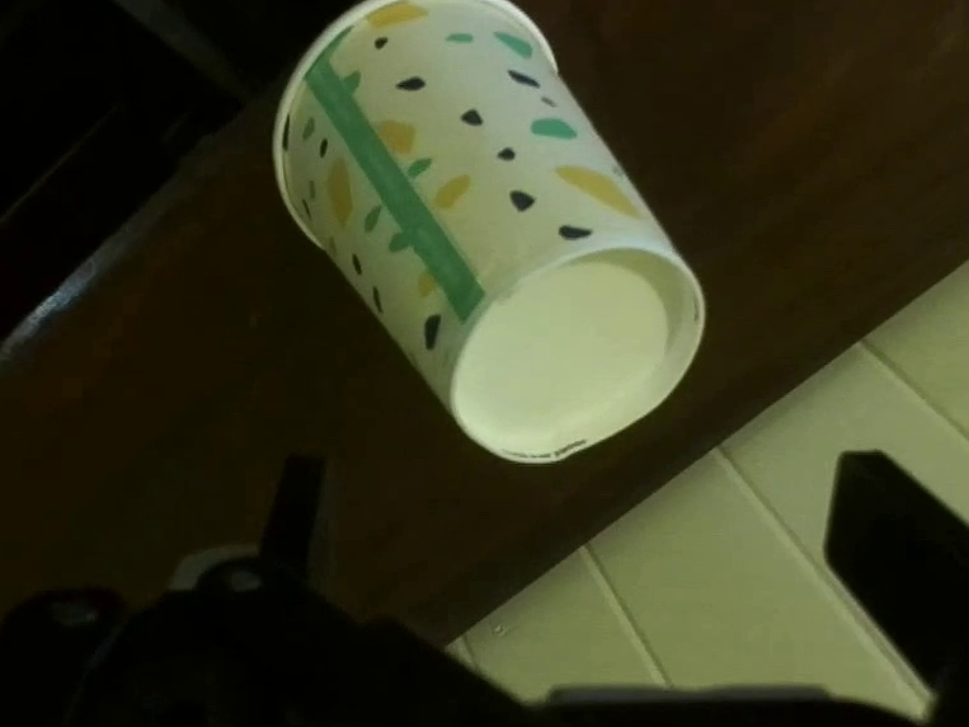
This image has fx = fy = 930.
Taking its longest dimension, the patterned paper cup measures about five inches.
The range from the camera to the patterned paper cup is eight inches.
